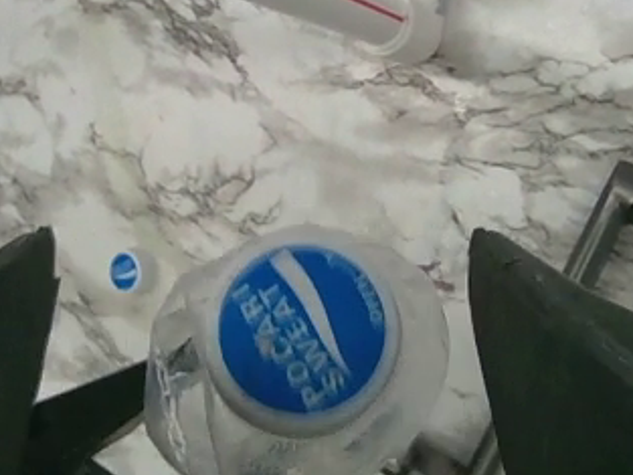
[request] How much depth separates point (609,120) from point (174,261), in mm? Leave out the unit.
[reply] 145
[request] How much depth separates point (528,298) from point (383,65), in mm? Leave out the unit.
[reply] 319
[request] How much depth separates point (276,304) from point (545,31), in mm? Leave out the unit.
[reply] 275
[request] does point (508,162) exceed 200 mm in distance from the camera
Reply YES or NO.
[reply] YES.
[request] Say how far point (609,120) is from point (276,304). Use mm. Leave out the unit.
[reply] 306
